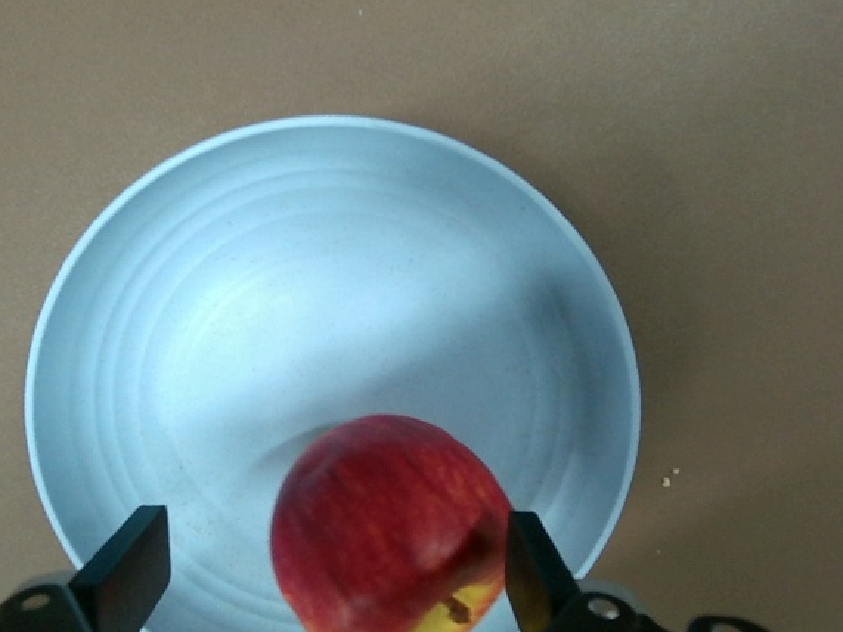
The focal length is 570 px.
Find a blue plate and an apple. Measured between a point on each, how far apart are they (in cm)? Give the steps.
Blue plate: at (296, 262), depth ≈ 19.5 cm
Apple: at (393, 542), depth ≈ 14.1 cm
Gap across the image ≈ 8.2 cm
Depth gap = 19.5 − 14.1 = 5.4 cm
Total distance = √(gap across the image² + depth gap²) = √(8.2² + 5.4²) = 9.8 cm
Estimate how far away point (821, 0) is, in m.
0.187
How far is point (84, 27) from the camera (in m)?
0.186
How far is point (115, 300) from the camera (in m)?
0.187
